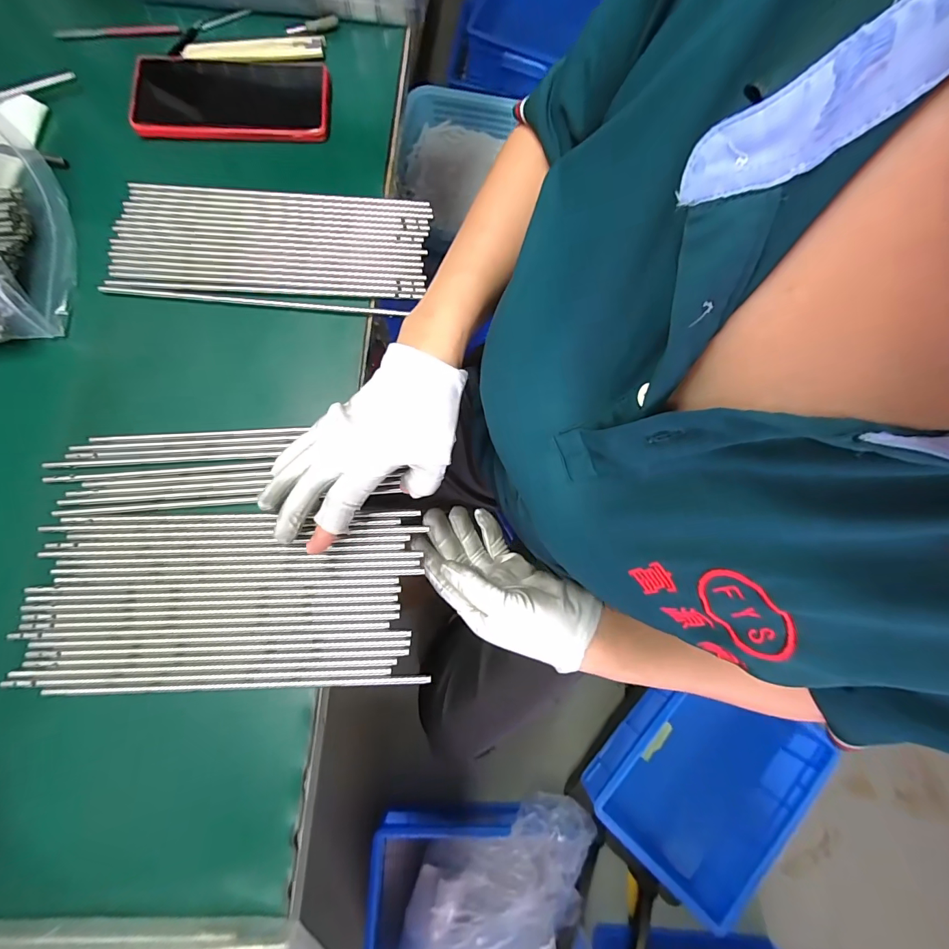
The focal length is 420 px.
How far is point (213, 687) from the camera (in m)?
0.28
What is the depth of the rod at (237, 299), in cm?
34.2
